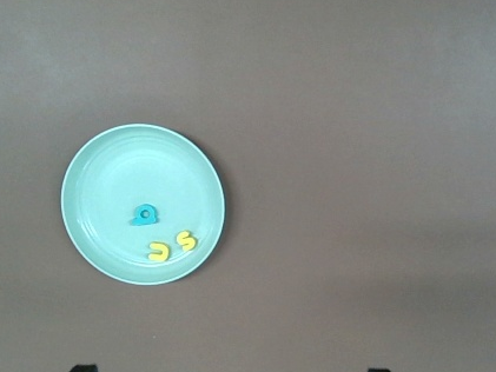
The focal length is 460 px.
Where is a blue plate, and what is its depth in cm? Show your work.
Location: (144, 168)
Edge pixels: (61, 204), (223, 204)
Apparent span = 223 - 61 = 162 px
Physical span ≈ 19.7 cm
Depth = focal length × physical span / apparent span = 460 × 19.7 / 162 = 55.9 cm
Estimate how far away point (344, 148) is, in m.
0.565
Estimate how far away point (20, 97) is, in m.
0.552
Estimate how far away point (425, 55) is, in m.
0.544
